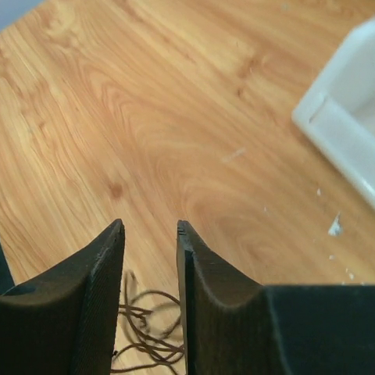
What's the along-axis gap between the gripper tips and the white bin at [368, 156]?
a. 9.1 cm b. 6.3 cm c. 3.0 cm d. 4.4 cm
b
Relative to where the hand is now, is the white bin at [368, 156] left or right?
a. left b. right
b
